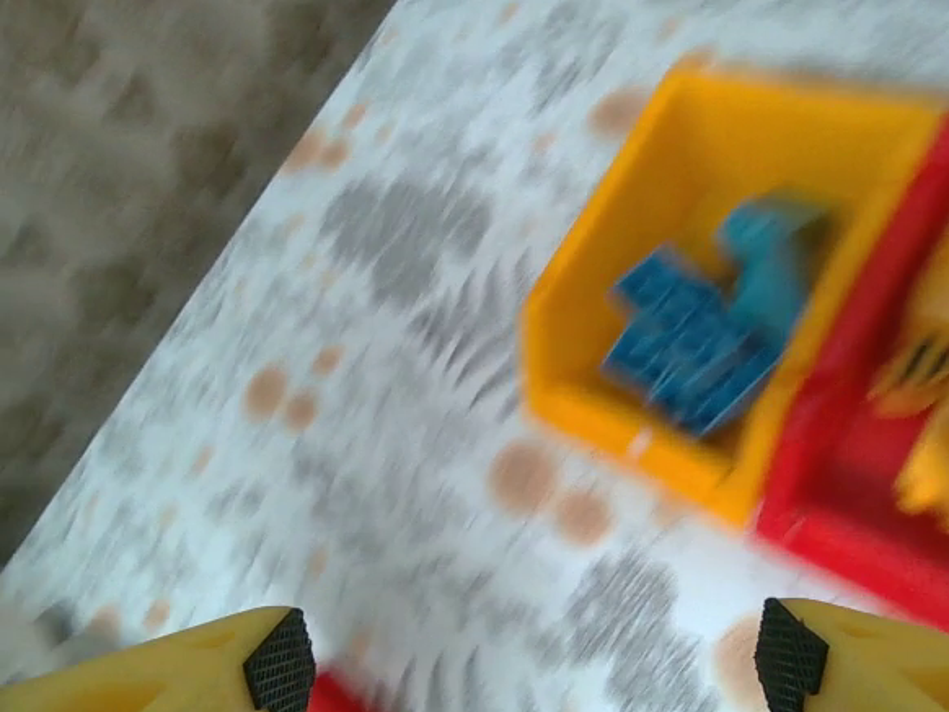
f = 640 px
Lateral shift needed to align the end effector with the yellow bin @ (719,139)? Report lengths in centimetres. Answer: 9.6 cm right, roughly.
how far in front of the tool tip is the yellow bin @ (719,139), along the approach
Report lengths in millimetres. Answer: The yellow bin @ (719,139) is 265 mm ahead.
